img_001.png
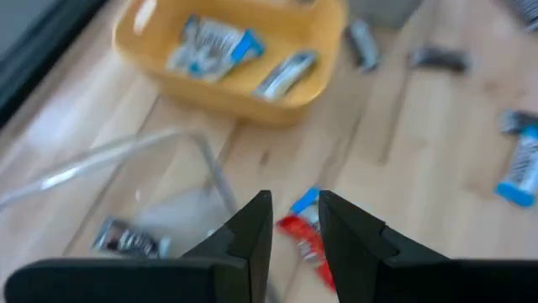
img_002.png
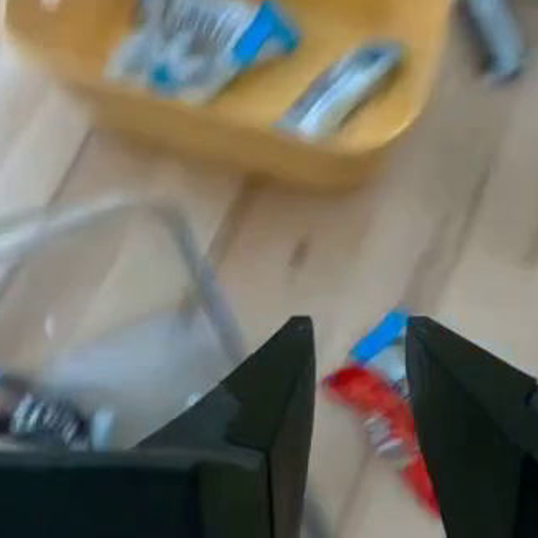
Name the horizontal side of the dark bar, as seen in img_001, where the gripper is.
right

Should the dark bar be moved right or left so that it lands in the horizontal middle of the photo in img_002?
right

